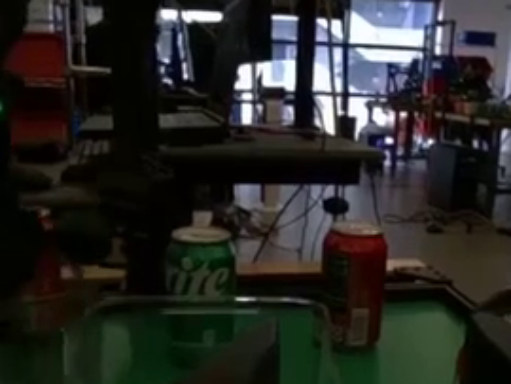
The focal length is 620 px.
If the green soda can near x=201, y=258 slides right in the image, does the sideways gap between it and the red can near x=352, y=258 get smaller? yes
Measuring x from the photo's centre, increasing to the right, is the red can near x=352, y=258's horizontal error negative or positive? positive
